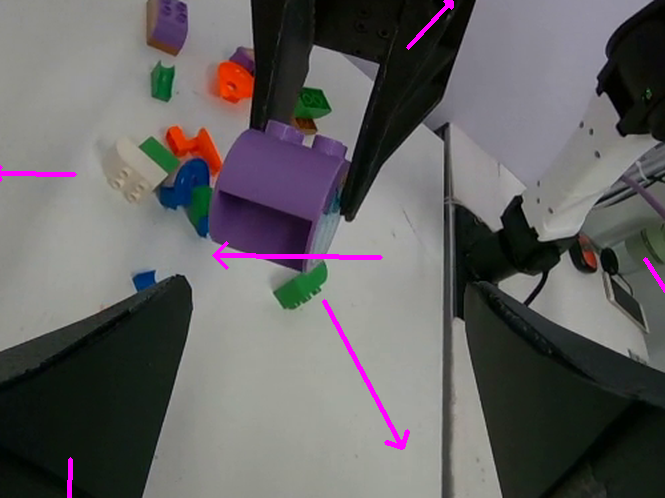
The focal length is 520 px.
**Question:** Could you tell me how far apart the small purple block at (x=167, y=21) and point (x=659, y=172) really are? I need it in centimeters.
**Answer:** My estimate is 81.3 centimeters.

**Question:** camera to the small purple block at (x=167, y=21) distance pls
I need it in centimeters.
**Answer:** The depth is 50.1 centimeters.

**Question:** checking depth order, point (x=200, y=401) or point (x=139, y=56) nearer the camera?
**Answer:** Point (x=200, y=401) sits closer.

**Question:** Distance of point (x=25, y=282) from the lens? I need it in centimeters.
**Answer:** It's about 34.6 centimeters away.

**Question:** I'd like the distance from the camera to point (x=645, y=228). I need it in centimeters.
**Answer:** The camera is 108.5 centimeters from point (x=645, y=228).

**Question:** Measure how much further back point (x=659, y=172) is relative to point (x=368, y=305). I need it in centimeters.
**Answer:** Point (x=659, y=172) is 31.4 centimeters farther back.

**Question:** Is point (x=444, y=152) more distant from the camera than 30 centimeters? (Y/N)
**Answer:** Y

